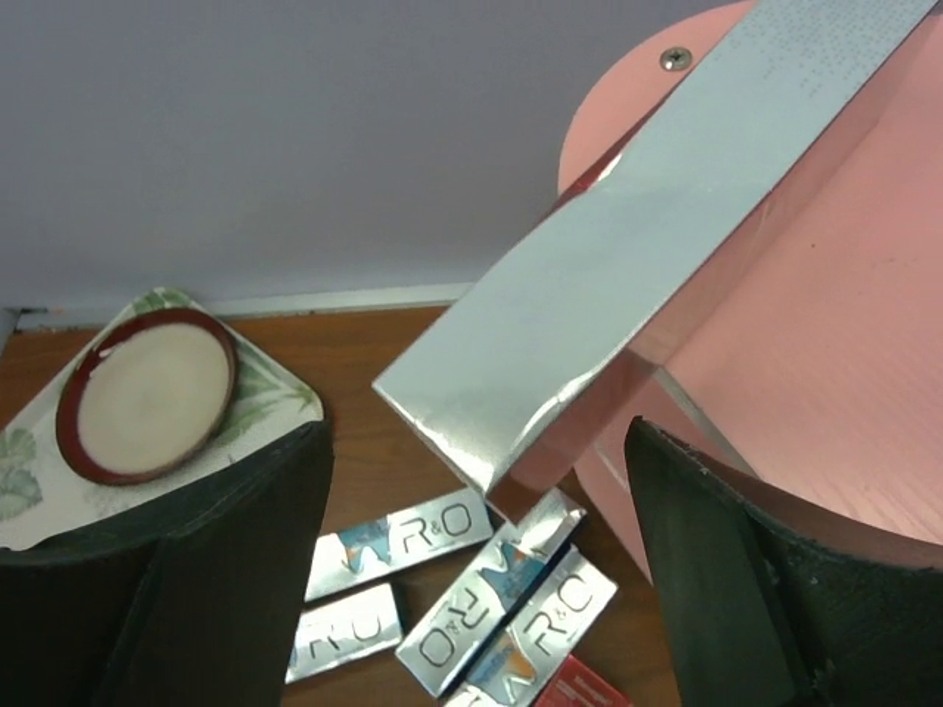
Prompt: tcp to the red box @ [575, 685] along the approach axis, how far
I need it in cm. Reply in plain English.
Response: About 0.7 cm along the axis.

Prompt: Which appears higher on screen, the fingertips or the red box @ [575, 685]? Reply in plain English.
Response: In the image, the fingertips appear higher than the red box @ [575, 685].

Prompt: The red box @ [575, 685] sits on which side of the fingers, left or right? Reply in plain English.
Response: Confirmed: right.

